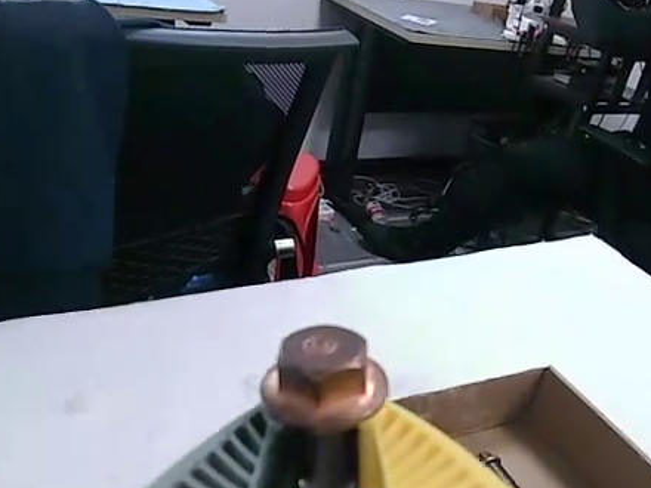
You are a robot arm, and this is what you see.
Prompt: Depth estimate for the copper bolt seen at (327, 473), please.
Response: 0.12 m.

Prompt: Tell me the distance from the viewpoint to the spot at pixel (383, 213).
Response: 2.71 m.

Prompt: What is the depth value of the spot at pixel (317, 36)?
Response: 0.71 m.

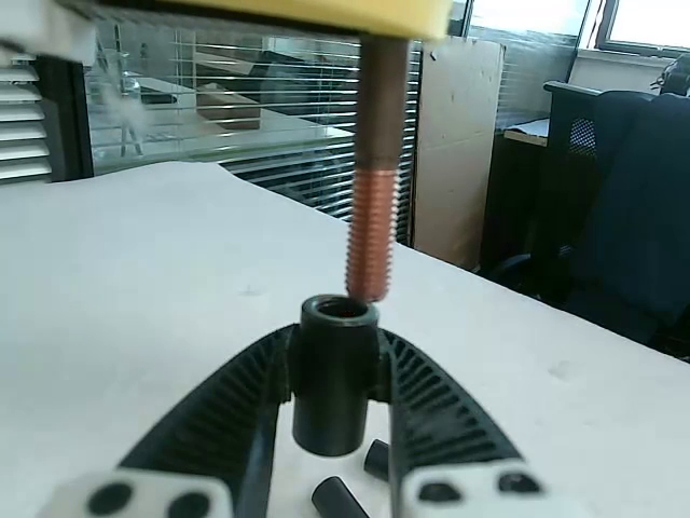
Prompt: Depth estimate for the sleeve seen at (334, 378), please.
Response: 0.12 m.

Prompt: Tell me the distance from the viewpoint to the spot at pixel (397, 410).
Response: 0.10 m.

Prompt: What is the depth value of the spot at pixel (222, 435)?
Response: 0.09 m.

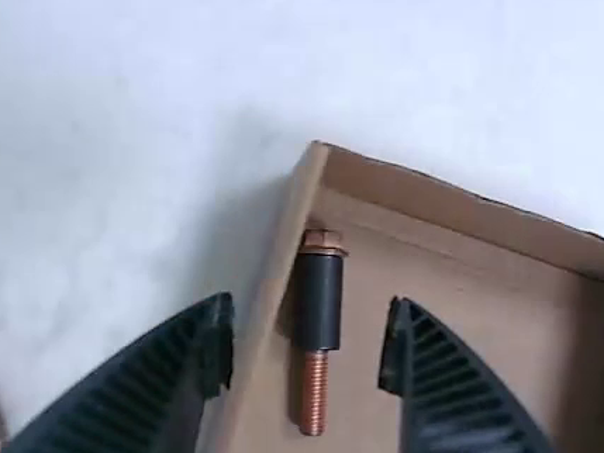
Prompt: Depth estimate for the cardboard box seen at (485, 224), please.
Response: 0.23 m.

Prompt: Tell me the distance from the viewpoint to the black sleeve seen at (317, 317).
Response: 0.23 m.

Prompt: What is the depth value of the spot at pixel (328, 287)?
Response: 0.23 m.

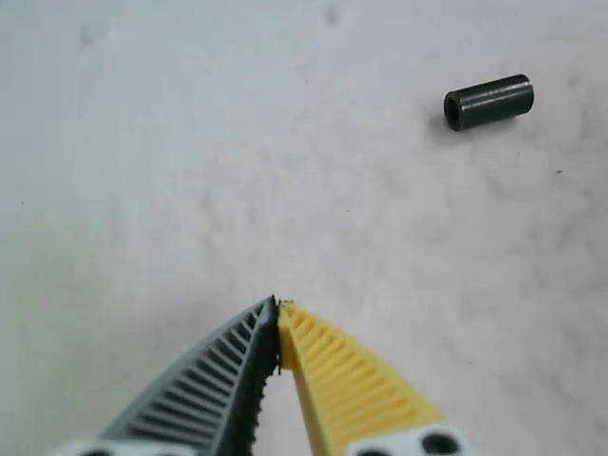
Prompt: Depth estimate for the loose black sleeve seen at (489, 101), please.
Response: 0.19 m.

Prompt: Tell me the distance from the viewpoint to the spot at pixel (363, 96).
Response: 0.22 m.

Prompt: What is the depth value of the spot at pixel (30, 137)?
Response: 0.22 m.

